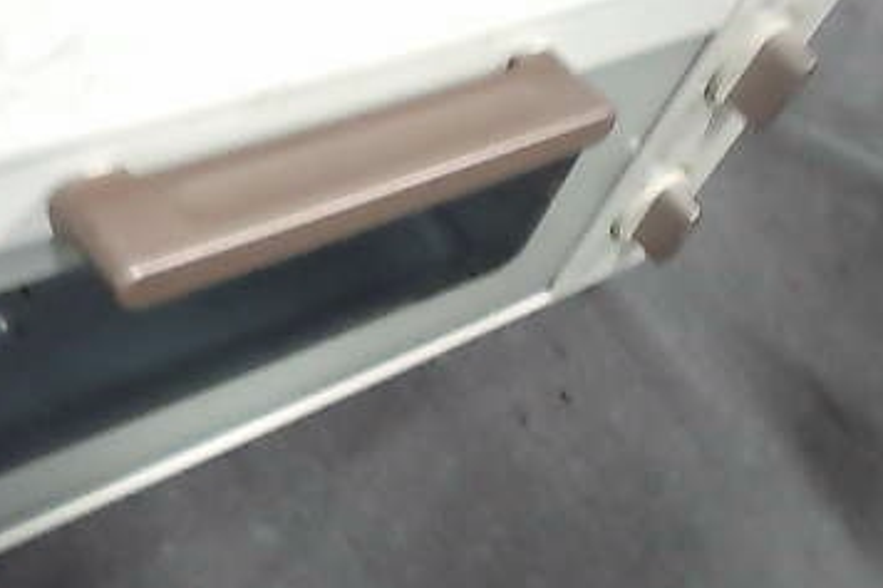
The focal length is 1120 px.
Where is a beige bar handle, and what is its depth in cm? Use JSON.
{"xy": [174, 231], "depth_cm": 21.5}
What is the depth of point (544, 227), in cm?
40.9
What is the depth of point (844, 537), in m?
0.489
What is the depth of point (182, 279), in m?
0.215
